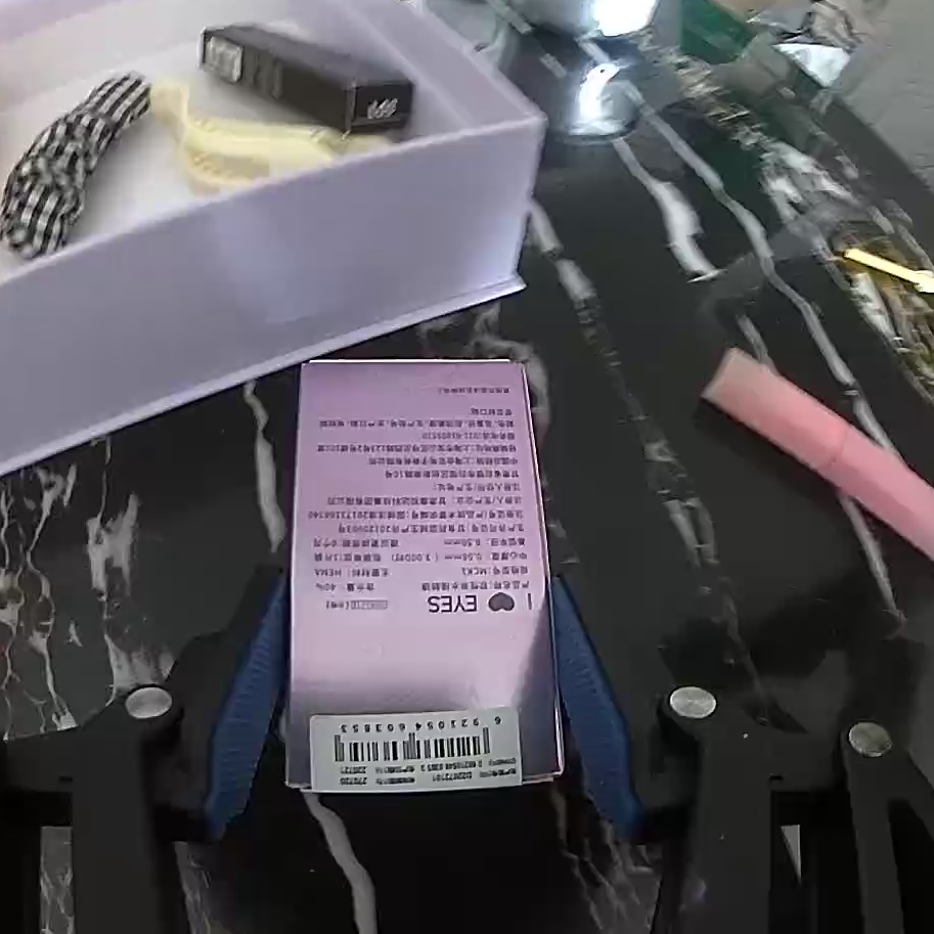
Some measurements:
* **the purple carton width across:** 5 centimetres
